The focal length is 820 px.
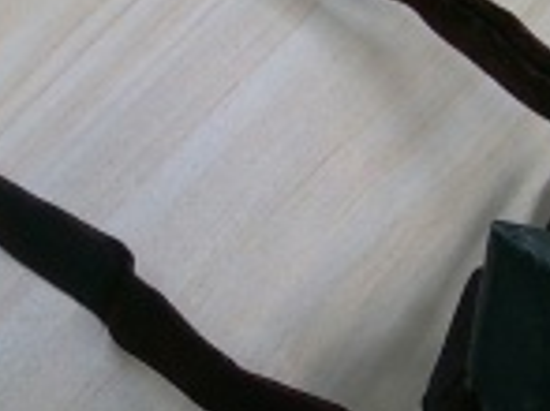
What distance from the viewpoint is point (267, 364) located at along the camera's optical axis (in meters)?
0.147

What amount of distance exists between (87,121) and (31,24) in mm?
29

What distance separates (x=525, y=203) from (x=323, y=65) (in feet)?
0.164

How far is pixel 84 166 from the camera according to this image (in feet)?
0.527

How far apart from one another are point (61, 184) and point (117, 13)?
4.6 cm

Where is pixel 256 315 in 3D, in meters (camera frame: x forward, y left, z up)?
(0.151, 0.004, -0.020)

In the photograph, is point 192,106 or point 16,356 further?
point 192,106

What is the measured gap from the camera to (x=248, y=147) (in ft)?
0.552

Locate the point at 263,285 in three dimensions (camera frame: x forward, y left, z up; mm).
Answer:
(154, 3, -15)

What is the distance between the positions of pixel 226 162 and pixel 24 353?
5.5 cm

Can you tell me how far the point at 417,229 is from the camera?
16.5cm

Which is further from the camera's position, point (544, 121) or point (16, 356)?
point (544, 121)

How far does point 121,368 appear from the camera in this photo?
0.142 metres

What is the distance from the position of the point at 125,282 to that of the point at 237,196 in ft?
0.100

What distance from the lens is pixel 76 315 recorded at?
145 millimetres

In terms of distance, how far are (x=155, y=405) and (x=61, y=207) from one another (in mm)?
43

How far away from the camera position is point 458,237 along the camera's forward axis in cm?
16.5

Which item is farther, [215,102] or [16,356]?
[215,102]

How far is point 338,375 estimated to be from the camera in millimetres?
148

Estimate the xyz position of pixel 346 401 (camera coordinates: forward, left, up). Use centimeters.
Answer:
(14.6, -1.2, -3.5)

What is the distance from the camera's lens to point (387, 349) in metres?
0.152
